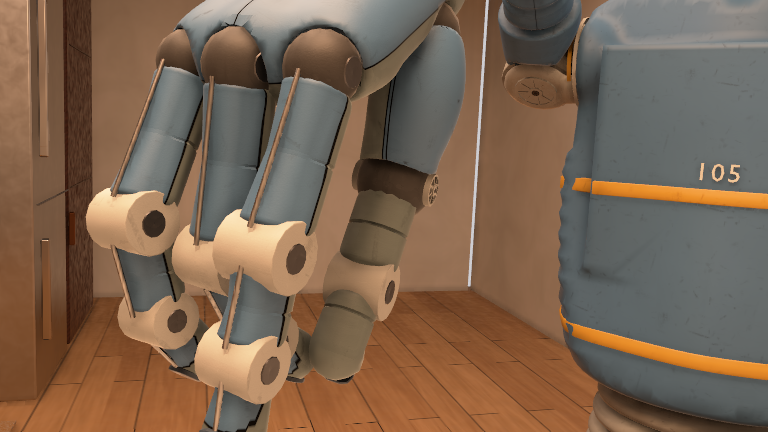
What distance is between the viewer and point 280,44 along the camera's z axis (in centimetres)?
25.1

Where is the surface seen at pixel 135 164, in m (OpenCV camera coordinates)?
(-0.099, -0.021, 0.268)

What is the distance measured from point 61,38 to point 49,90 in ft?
1.31

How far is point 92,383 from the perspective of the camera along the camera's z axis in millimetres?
3118

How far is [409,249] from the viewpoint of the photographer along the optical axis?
5189mm

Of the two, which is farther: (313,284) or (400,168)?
(313,284)

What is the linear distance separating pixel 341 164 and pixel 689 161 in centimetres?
410.3

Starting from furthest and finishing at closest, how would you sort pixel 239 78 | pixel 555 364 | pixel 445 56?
pixel 555 364, pixel 445 56, pixel 239 78

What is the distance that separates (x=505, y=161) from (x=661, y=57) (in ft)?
12.83

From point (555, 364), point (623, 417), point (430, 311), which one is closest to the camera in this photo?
point (623, 417)

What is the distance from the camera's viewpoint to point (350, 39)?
25.2 cm

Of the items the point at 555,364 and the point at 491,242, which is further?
the point at 491,242

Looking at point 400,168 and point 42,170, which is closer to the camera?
point 400,168

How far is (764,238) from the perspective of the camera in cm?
89.4

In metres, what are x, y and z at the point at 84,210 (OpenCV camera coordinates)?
(-1.812, -0.033, 4.051)

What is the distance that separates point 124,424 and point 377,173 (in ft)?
9.01

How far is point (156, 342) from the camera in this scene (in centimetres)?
27.5

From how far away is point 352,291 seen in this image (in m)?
0.32

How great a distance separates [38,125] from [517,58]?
2424 mm

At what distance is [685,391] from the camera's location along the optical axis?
3.005ft

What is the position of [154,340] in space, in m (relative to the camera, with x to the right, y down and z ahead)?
(-0.094, 0.051, 0.275)

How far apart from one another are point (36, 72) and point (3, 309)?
1007 millimetres

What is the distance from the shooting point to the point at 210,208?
0.858 ft
